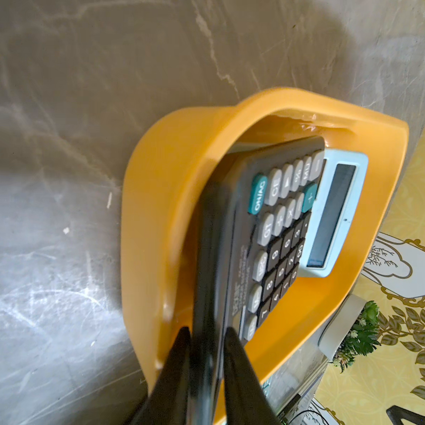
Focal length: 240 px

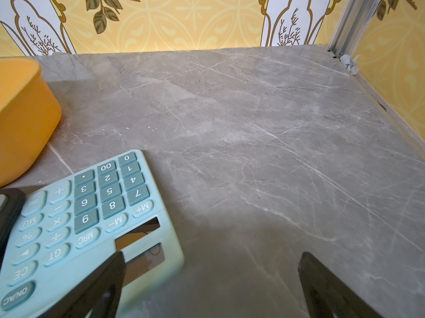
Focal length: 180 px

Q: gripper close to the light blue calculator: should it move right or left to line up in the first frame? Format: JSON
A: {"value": "right"}
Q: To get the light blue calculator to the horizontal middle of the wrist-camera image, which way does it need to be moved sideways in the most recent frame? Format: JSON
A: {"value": "right"}
